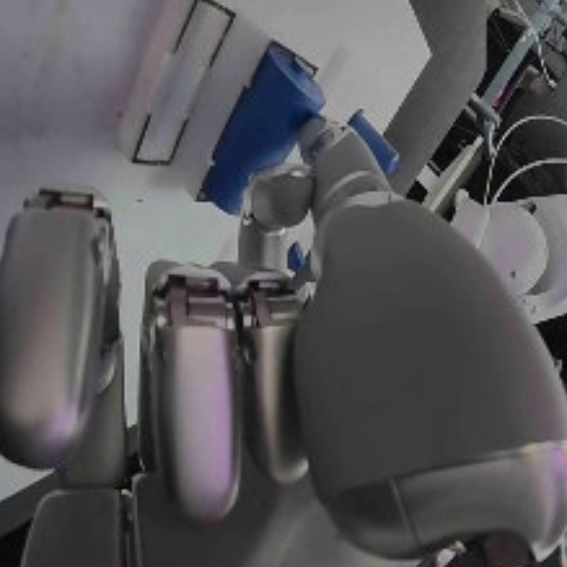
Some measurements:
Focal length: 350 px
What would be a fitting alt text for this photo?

A grey robotic hand reaches toward a blue object on a white surface, with cables in the background.

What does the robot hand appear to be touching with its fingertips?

A blue object

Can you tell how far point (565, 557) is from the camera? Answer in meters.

1.389

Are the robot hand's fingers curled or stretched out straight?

Curled

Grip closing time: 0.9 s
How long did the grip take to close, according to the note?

The grip took 0.9 seconds to close.

